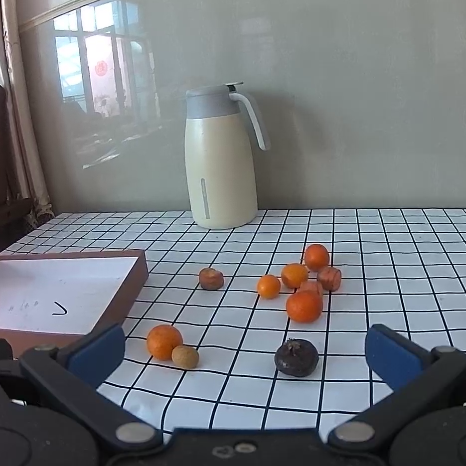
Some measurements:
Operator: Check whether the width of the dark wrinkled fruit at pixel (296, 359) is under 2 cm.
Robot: No.
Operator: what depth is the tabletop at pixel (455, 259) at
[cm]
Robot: Approximately 51.8 cm.
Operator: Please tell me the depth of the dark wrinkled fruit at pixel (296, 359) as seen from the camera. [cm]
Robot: Approximately 34.5 cm.
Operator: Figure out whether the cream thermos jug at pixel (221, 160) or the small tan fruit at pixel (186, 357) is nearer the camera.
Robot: The small tan fruit.
